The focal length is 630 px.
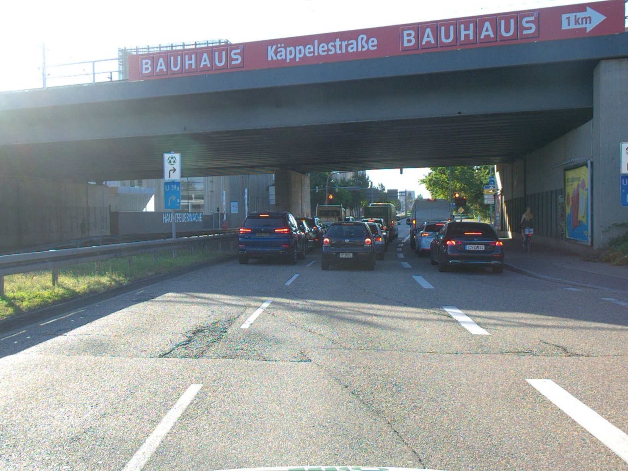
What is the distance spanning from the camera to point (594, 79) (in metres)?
21.0

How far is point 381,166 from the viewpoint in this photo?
49446 millimetres

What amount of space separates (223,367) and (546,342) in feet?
13.7

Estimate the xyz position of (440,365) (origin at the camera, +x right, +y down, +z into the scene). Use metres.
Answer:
(1.36, 1.33, 6.82)

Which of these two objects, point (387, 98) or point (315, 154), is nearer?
point (387, 98)

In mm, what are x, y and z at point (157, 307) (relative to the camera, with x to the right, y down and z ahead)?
(-2637, 1160, 10692)

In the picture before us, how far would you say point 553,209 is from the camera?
28068 mm

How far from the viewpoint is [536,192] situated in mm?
32076

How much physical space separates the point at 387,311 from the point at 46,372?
227 inches

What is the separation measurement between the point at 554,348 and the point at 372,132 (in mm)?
21308

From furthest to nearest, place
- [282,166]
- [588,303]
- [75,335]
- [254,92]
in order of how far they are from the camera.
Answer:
1. [282,166]
2. [254,92]
3. [588,303]
4. [75,335]

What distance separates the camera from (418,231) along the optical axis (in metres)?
28.3

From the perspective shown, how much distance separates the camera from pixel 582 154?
2293 centimetres

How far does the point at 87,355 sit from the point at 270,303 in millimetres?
4724

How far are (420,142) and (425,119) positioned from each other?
786 cm

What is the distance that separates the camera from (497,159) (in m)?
45.1

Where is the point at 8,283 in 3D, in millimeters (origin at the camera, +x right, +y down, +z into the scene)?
(-5962, 900, 12264)

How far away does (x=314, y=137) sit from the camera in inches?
1159

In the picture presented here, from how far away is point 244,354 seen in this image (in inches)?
286

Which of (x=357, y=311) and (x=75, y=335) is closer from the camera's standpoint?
(x=75, y=335)

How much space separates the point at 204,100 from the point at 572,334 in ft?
69.2

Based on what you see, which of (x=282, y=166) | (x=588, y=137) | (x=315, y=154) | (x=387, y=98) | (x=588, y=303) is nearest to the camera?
(x=588, y=303)

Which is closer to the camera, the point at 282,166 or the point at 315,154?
the point at 315,154
